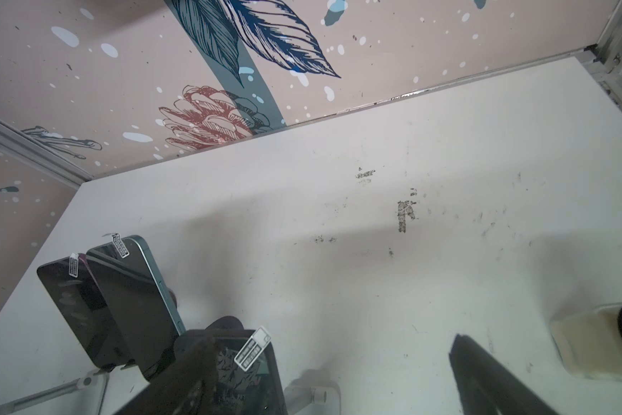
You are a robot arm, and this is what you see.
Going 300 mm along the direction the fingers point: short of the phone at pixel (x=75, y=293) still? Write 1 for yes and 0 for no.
0
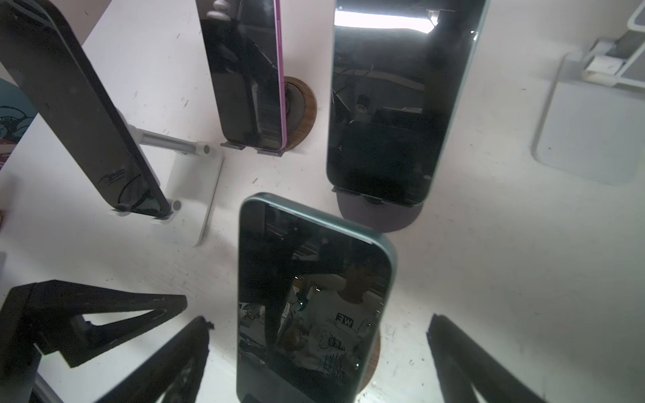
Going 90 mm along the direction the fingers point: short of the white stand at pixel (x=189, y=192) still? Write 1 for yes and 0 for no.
1
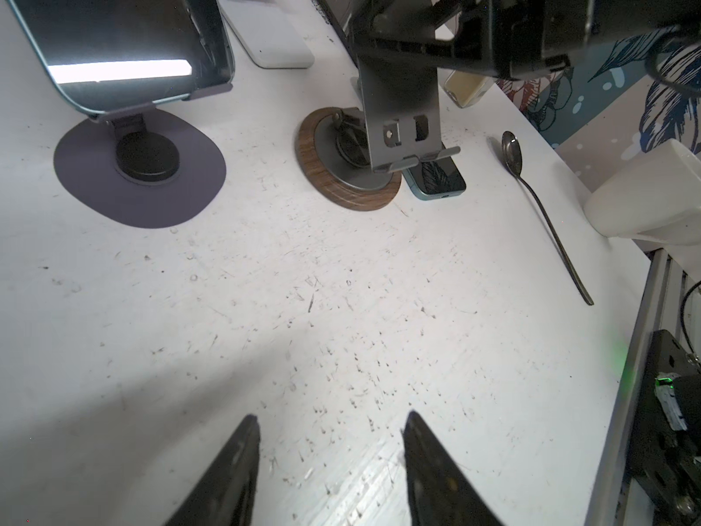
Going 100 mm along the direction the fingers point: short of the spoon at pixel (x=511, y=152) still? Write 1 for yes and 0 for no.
1
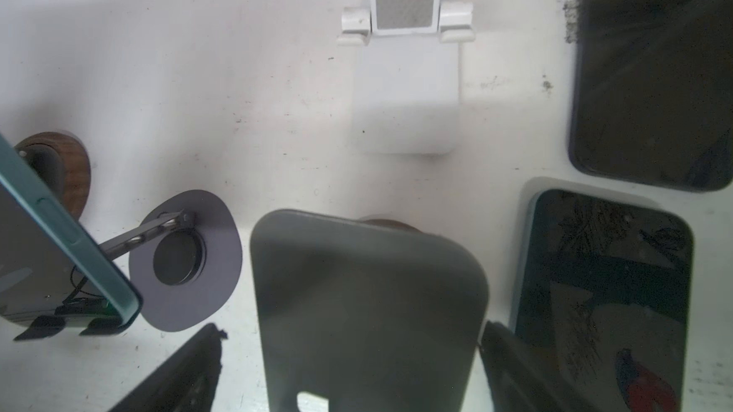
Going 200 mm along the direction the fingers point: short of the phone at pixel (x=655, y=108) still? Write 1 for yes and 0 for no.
0
